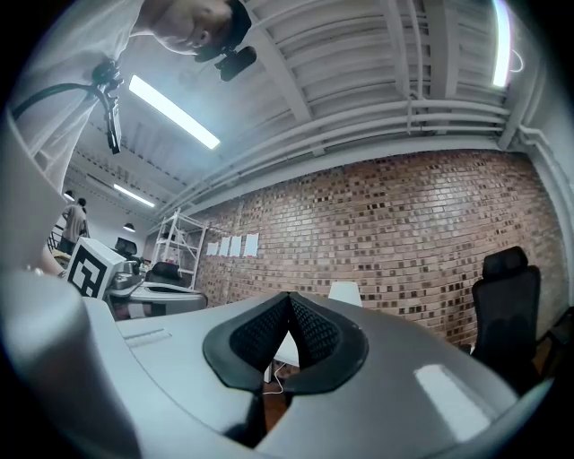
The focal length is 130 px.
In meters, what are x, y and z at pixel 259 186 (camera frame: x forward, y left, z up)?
(2.041, 0.453, 0.608)

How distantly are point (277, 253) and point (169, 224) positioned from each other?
2.494 metres

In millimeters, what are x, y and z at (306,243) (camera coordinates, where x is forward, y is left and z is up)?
(1338, -177, -176)

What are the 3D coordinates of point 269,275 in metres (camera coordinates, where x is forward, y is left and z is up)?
(1.395, 0.206, -0.537)

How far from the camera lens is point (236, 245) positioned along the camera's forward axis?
71.07 inches

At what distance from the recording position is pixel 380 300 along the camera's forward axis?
856 mm

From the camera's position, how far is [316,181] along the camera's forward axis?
1.570 metres

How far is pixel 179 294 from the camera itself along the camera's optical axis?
0.144 meters

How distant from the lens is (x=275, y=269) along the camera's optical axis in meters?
1.390

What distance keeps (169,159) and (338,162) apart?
123.76 inches

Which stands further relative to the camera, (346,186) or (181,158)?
(181,158)

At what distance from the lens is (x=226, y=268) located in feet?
5.711

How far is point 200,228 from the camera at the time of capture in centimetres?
239.0

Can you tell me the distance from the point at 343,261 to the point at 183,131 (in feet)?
9.434

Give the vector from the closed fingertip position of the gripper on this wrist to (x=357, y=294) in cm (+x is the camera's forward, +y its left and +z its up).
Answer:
(53.4, -37.9, -31.9)

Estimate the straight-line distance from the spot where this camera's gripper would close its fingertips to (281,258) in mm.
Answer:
1336

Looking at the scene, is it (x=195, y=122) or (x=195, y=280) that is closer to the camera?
(x=195, y=122)

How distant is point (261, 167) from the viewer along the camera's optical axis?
5.820ft

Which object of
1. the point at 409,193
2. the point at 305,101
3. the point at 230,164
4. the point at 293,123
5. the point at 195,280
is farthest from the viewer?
the point at 195,280

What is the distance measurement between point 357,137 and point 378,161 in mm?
355

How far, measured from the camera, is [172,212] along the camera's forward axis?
3.402 metres

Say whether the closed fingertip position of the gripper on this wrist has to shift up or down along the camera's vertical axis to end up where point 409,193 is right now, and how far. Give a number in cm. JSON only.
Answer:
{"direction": "up", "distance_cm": 36.1}

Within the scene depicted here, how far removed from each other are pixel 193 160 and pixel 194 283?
2.316 m

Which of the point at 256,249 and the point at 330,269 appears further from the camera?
the point at 256,249

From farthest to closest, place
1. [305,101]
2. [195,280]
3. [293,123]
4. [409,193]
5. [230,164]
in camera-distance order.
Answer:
[195,280], [230,164], [293,123], [305,101], [409,193]

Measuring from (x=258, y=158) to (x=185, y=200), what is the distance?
2.440 meters

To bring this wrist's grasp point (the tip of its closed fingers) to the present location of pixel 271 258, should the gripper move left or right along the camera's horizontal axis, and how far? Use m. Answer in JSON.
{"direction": "left", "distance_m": 0.185}
